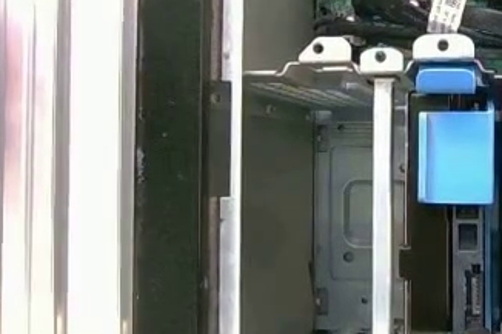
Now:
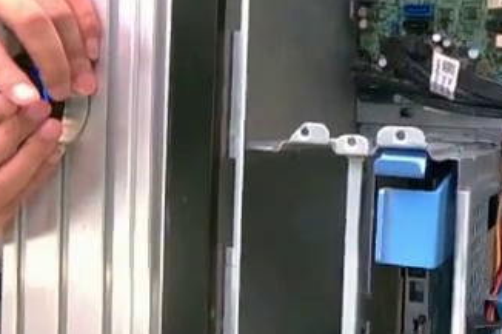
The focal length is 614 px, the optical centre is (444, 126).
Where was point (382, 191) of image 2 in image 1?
[423, 115]
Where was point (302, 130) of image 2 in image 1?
[314, 46]
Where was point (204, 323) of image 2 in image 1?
[196, 298]
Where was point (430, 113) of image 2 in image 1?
hidden
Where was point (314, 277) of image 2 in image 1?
[286, 266]
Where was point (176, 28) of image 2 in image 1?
out of view
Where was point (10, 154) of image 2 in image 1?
out of view
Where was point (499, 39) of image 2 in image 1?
out of view
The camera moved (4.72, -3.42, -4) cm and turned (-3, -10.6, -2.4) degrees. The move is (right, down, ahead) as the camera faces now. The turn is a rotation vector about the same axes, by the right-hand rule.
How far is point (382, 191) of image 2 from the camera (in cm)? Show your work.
Same point in image 1: (423, 115)
Lens distortion: small
Without the rotation = (423, 115) rotated by (3, 10.6, 2.4) degrees = (539, 84)
Parallax in x = 539 − 382 = 157 px
Pixels from centre = 539 − 444 = 95 px
Depth = (focal length × move right − pixels from centre × move ahead) / parallax = (614 × 4.72 − 95 × (-4)) / 157 = (2898.08 − (-380)) / 157 = 3278.08 / 157 = 20.9 cm
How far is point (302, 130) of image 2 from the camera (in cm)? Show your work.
Same point in image 1: (314, 46)
Lens distortion: small
Without the rotation = (314, 46) rotated by (3, 10.6, 2.4) degrees = (433, 12)
Parallax in x = 433 − 302 = 131 px
Pixels from centre = 433 − 444 = -11 px
Depth = (focal length × move right − pixels from centre × move ahead) / parallax = (614 × 4.72 − (-11) × (-4)) / 131 = (2898.08 − 44) / 131 = 2854.08 / 131 = 21.8 cm
